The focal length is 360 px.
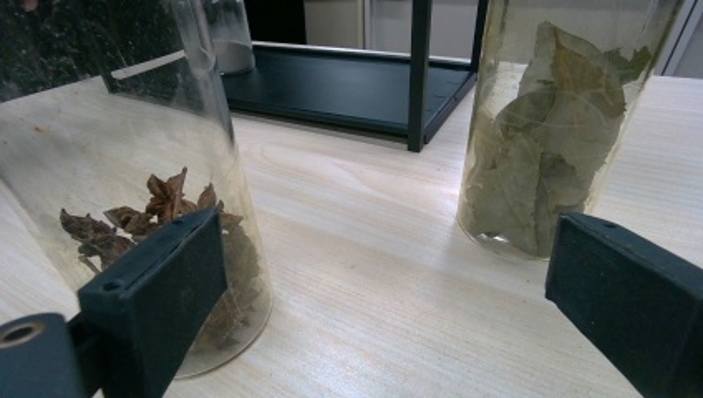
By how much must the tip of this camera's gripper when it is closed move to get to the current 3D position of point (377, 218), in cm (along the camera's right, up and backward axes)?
(0.7, -0.5, -10.0)

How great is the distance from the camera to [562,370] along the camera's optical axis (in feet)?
0.44

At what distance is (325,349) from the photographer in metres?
0.14

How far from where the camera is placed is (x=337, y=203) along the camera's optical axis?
22.6cm

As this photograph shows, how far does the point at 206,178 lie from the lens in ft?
0.36

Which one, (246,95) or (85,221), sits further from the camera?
(246,95)

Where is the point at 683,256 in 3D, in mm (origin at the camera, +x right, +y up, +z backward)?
(166, -29, -178)

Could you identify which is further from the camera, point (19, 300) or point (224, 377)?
point (19, 300)

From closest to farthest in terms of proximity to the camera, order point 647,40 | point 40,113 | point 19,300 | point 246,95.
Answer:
point 40,113 → point 647,40 → point 19,300 → point 246,95

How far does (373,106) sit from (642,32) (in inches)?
8.99

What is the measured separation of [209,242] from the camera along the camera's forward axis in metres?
0.08

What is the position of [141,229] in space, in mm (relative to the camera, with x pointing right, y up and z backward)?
(-58, -9, -100)

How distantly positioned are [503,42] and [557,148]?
0.05 m

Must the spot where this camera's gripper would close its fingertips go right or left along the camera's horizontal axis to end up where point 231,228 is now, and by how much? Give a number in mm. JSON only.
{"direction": "left", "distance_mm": 49}

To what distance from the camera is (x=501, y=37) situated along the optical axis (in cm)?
14.1

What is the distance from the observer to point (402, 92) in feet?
1.20

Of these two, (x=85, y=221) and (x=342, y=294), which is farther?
(x=342, y=294)

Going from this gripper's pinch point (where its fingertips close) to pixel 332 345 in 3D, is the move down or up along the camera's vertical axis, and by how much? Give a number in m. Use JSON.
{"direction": "down", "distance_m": 0.053}

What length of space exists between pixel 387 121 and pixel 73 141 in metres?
0.23

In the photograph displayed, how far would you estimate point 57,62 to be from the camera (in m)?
0.08

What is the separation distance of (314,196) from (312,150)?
0.216 ft

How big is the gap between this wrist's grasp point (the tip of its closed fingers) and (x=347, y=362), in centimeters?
6.4

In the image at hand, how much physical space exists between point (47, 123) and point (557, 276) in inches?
4.99

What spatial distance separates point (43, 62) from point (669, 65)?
1.69 meters

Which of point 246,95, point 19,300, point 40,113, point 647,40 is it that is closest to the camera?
point 40,113

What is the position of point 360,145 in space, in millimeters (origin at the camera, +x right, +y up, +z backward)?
(8, 43, -291)

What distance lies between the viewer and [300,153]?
0.28 meters
